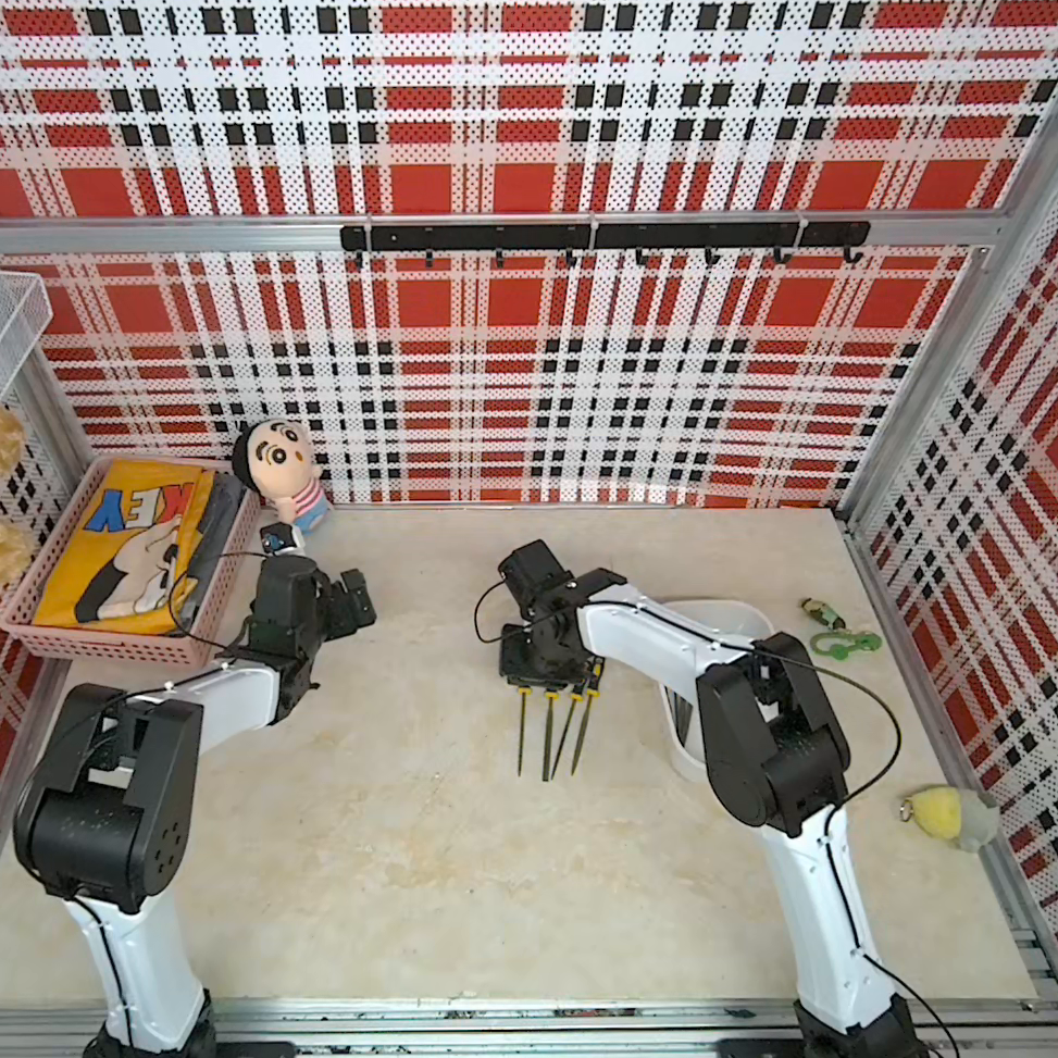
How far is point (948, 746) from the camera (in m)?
1.03
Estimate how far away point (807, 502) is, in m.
1.26
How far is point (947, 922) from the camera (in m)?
0.86
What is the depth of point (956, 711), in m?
1.05
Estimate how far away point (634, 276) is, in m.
0.99
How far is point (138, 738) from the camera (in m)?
0.56
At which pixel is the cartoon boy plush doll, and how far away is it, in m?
(274, 455), 1.106 m
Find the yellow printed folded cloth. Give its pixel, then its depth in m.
(128, 559), 1.087 m
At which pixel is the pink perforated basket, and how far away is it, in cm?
(133, 646), 102.1 cm
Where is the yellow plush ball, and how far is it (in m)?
(937, 808), 0.877 m
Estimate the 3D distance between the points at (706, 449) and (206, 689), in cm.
88.6
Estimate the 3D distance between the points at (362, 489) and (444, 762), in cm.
50.3
